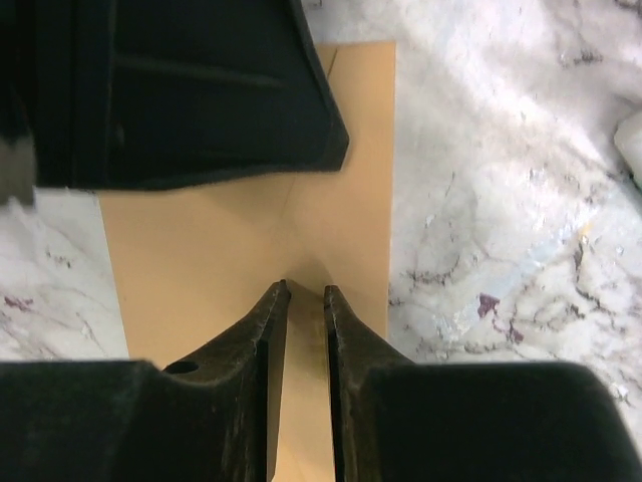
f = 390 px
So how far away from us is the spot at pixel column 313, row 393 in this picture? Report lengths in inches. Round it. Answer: 7 in.
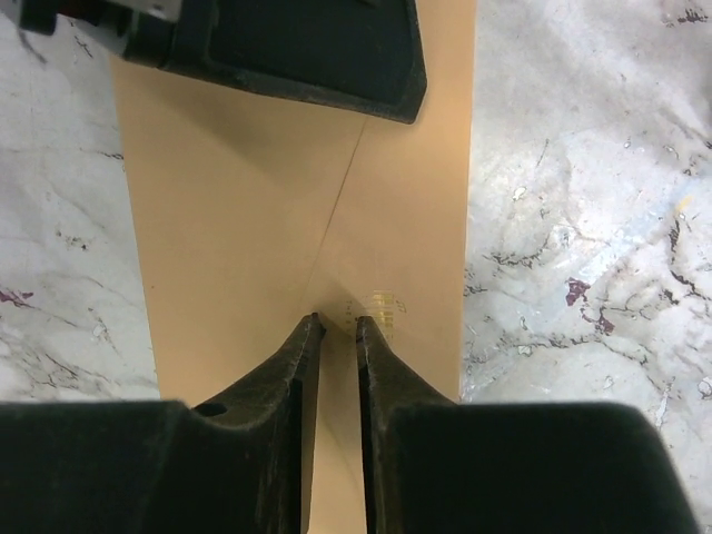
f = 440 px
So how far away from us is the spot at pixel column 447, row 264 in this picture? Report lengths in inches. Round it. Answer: 6 in.
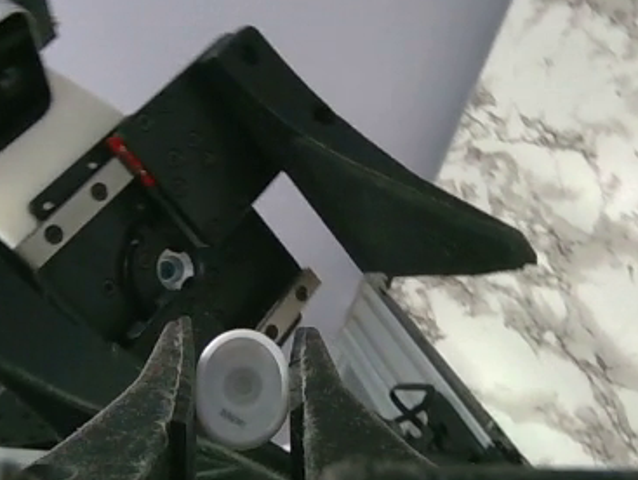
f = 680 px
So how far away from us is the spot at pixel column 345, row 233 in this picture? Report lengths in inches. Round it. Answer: 10 in.
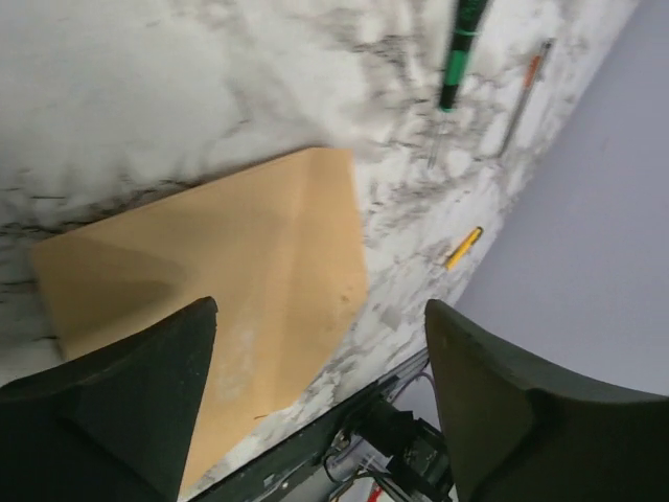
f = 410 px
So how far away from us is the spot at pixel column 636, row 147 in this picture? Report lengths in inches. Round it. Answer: 27 in.
